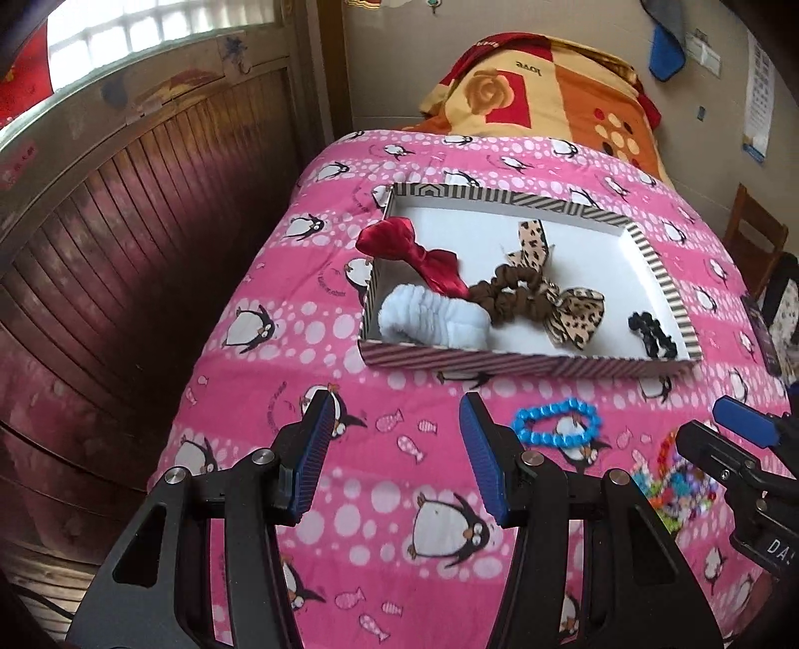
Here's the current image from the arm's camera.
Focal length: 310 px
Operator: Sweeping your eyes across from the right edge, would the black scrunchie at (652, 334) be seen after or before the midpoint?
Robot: Before.
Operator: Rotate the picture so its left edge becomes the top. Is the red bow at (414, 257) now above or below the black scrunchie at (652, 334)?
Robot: Above.
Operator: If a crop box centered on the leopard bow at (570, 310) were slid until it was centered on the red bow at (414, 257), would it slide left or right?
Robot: Left.
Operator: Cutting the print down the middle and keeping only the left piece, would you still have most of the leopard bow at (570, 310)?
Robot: No.
